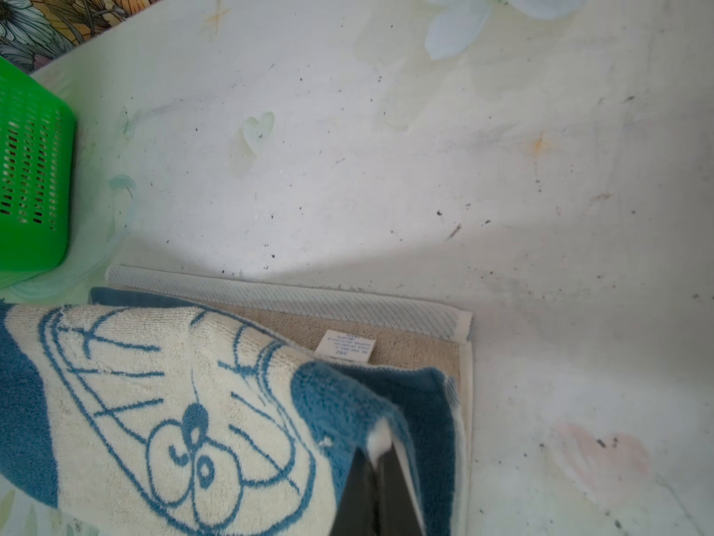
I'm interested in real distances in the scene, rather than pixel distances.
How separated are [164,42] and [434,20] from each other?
0.961 ft

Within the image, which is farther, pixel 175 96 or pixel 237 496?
pixel 175 96

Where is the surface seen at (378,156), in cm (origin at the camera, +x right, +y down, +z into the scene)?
(1.5, -6.8, 20.0)

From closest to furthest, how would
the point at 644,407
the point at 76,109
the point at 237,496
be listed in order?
1. the point at 644,407
2. the point at 237,496
3. the point at 76,109

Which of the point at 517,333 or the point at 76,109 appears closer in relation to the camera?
the point at 517,333

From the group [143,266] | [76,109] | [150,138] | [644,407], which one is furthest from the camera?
[76,109]

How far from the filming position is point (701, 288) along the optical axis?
11.9 centimetres

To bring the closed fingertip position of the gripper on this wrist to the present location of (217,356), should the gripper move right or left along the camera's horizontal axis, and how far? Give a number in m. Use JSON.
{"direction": "left", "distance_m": 0.085}

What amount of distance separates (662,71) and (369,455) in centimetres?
20.4

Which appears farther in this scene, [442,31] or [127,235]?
[127,235]

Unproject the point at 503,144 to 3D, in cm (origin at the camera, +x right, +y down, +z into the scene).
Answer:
(8.2, -6.4, 16.6)

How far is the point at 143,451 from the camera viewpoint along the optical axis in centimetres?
21.8

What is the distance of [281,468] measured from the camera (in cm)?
16.5

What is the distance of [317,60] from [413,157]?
0.377ft

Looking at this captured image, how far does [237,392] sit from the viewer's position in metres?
0.176

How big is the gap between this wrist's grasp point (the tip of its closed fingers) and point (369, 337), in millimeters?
93

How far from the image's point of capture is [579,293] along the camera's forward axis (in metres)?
0.139

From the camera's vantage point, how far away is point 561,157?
151 millimetres

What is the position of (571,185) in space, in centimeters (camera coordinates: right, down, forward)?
(10.9, -3.9, 14.7)

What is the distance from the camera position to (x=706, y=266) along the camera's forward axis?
0.120 metres

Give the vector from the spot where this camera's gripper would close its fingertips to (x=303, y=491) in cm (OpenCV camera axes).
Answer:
(-3.3, 5.7, 6.6)

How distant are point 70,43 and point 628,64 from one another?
0.672 meters

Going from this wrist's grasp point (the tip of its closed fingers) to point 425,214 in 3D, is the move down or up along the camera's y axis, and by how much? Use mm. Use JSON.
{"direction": "up", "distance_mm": 84}

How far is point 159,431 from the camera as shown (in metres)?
0.211

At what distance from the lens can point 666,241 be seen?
0.417 feet

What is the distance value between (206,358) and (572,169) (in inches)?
8.86

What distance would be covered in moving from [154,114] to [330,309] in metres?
0.285
